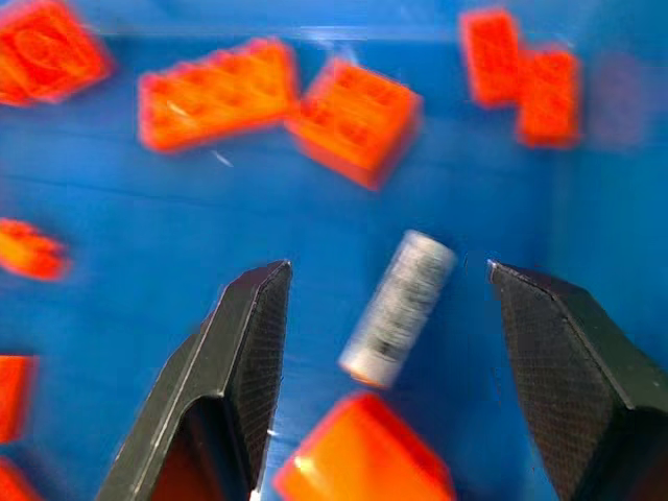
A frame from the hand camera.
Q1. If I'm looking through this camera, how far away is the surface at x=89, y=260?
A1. about 18.4 cm

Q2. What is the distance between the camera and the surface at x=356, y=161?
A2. about 15.0 cm

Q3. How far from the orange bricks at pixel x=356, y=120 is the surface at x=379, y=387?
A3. about 9.7 cm

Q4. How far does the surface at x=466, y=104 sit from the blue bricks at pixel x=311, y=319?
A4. not visible

